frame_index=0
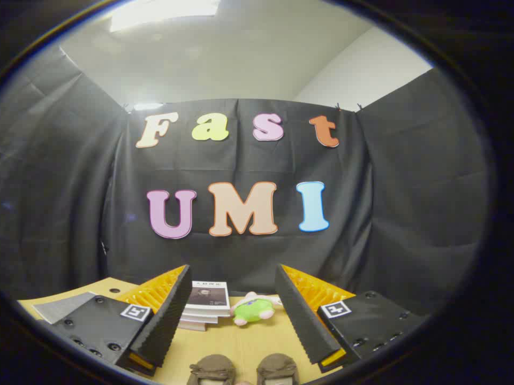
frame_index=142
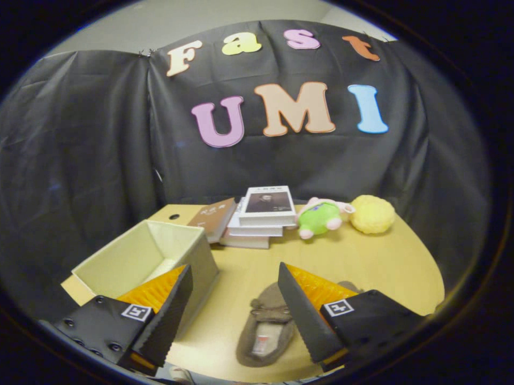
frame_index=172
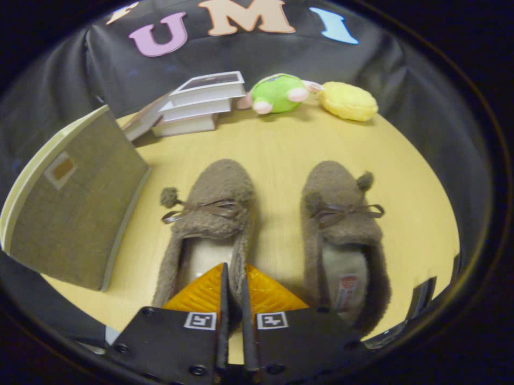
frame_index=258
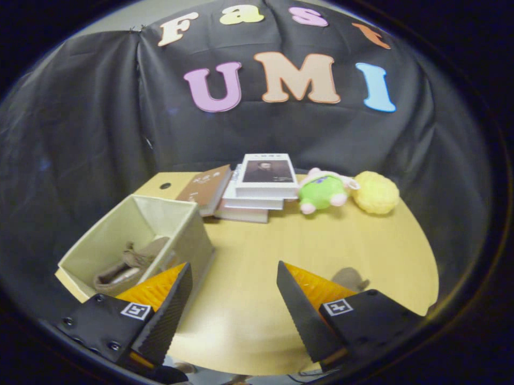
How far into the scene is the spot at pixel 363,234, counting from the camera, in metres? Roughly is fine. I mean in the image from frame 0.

roughly 0.92 m

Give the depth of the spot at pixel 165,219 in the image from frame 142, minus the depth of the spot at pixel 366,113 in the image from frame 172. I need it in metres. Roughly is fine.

0.39 m

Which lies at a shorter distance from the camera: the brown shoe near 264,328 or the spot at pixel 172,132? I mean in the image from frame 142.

the brown shoe near 264,328

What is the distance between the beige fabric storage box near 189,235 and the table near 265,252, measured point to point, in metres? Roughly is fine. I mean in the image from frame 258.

roughly 0.19 m

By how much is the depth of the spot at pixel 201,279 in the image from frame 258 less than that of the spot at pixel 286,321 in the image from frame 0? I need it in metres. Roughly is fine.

0.10 m

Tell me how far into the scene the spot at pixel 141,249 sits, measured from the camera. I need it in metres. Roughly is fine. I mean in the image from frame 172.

roughly 0.20 m

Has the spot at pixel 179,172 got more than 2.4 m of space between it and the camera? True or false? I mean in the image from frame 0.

false

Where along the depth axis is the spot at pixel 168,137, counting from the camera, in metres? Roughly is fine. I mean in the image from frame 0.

roughly 1.04 m

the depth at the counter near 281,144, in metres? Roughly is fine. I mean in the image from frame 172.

roughly 0.31 m

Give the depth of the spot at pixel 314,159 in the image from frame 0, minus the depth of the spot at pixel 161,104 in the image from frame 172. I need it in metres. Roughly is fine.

0.66 m

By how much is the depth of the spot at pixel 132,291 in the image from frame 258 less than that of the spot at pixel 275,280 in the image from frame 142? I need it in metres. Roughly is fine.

0.28 m

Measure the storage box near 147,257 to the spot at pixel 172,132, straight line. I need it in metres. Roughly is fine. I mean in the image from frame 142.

roughly 0.91 m

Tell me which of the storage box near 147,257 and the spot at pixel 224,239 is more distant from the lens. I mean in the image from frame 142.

the spot at pixel 224,239

